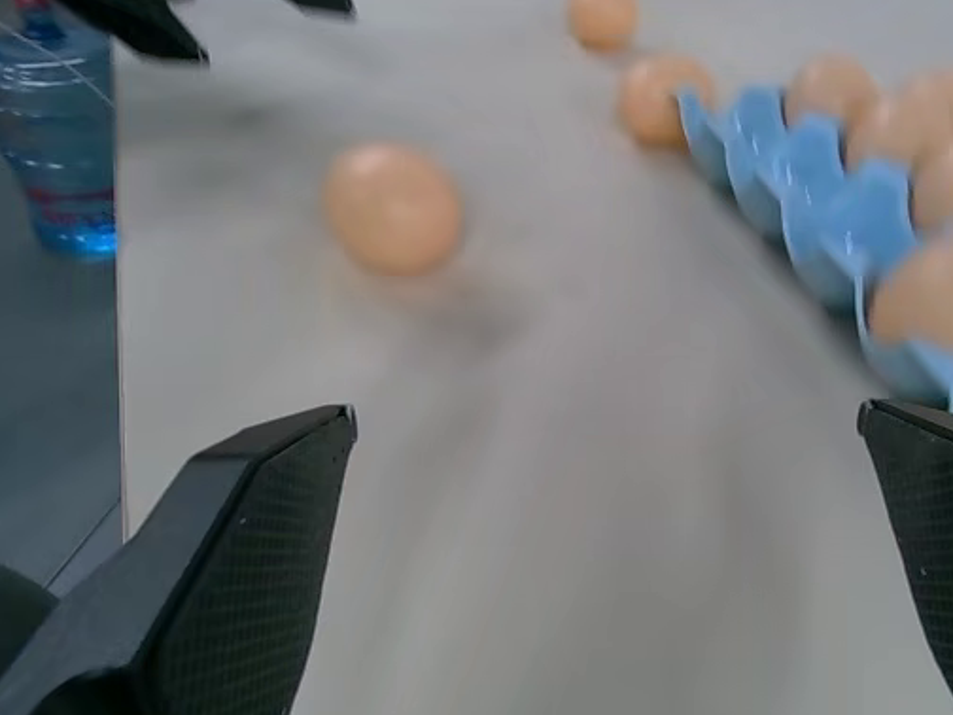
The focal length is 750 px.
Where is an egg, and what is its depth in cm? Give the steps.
Position in the image: (390, 197)
Opposite edges: (326, 209), (460, 209)
Size in pixels = 460 - 326 = 134 px
Real size ≈ 4.4 cm
Depth = focal length × real size / size in pixels = 750 × 4.4 / 134 = 24.6 cm
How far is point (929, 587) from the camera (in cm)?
8.7
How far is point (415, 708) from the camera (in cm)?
14.6
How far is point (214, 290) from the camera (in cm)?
24.6
